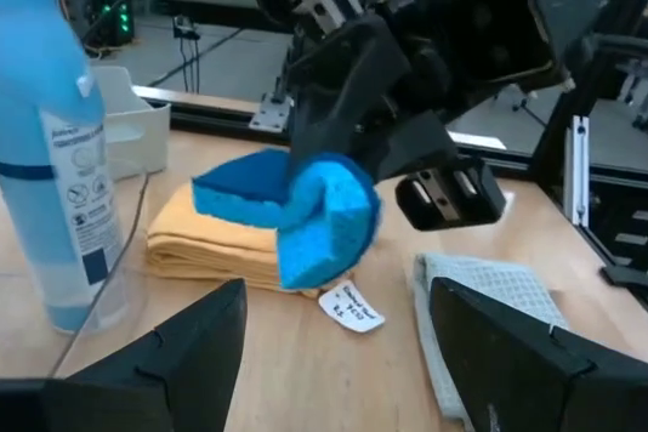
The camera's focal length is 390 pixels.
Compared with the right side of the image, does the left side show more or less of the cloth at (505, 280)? Less.
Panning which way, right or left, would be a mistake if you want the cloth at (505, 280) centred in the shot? Left.
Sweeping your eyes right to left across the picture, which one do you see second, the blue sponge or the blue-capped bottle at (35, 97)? The blue-capped bottle.
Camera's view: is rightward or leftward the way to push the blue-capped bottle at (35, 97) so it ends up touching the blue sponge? Rightward.
